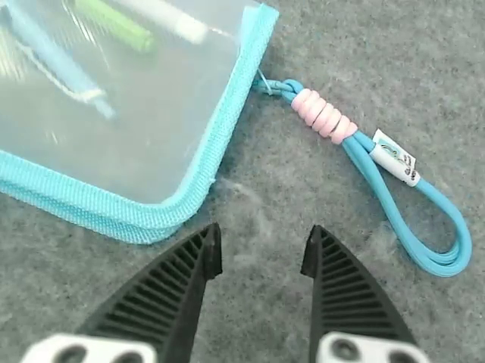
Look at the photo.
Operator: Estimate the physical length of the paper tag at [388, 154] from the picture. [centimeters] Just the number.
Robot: 2.9
